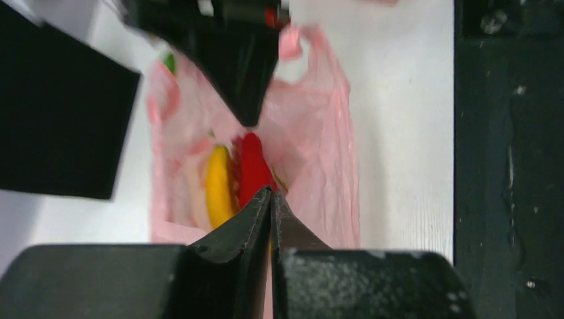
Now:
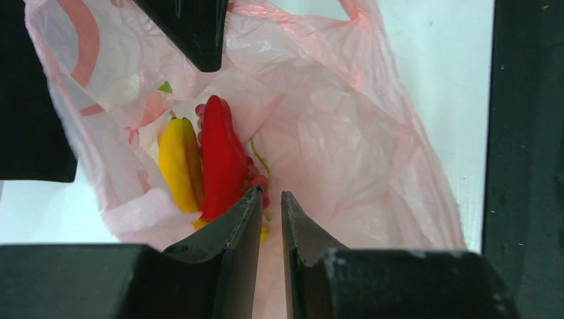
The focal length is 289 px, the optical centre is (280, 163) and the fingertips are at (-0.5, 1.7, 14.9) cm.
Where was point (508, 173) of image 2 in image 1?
[469, 192]
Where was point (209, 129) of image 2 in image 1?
[246, 157]
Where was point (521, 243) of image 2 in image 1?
[481, 244]
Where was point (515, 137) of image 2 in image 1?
[473, 166]
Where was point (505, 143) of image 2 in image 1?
[466, 170]
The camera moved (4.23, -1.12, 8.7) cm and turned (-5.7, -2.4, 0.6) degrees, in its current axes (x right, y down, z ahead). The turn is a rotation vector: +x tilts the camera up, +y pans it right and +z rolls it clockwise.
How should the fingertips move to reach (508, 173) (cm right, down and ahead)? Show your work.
In image 1: (469, 192)
Lens distortion: small
With the camera's turn undone = (469, 192) rotated by (5.7, 2.4, -0.6) degrees = (486, 161)
Parallax in x = 486 − 508 = -22 px
Pixels from centre = 486 − 280 = 206 px
Depth = (focal length × move right − pixels from centre × move ahead) / parallax = (289 × 4.23 − 206 × 8.7) / (-22) = (1222.47 − 1792.2) / (-22) = -569.73 / (-22) = 25.9 cm
Right of the camera ≈ 20.8 cm
Down from the camera ≈ 1.0 cm
From the fingertips = (right, down, depth) − fingertips = (20.8, 1.0, 25.9) − (-0.5, 1.7, 14.9) = (21.3, -0.7, 11.0) cm
Between the fingers? no
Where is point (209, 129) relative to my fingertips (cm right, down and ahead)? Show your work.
In image 1: (246, 157)
Lens distortion: small
With the camera's turn undone = (246, 157) rotated by (5.7, 2.4, -0.6) degrees = (258, 128)
Parallax in x = 258 − 209 = 49 px
Pixels from centre = 258 − 280 = -22 px
Depth = (focal length × move right − pixels from centre × move ahead) / parallax = (289 × 4.23 − (-22) × 8.7) / 49 = (1222.47 − (-191.4)) / 49 = 1413.87 / 49 = 28.9 cm
Right of the camera = (x − centre x) × depth / focal length = (209 − 280) × 28.9 / 289 = -7.1 cm
Down from the camera = (y − centre y) × depth / focal length = (129 − 163) × 28.9 / 289 = -3.4 cm
From the fingertips = (right, down, depth) − fingertips = (-7.1, -3.4, 28.9) − (-0.5, 1.7, 14.9) = (-6.6, -5.1, 14.0) cm
Between the fingers? no
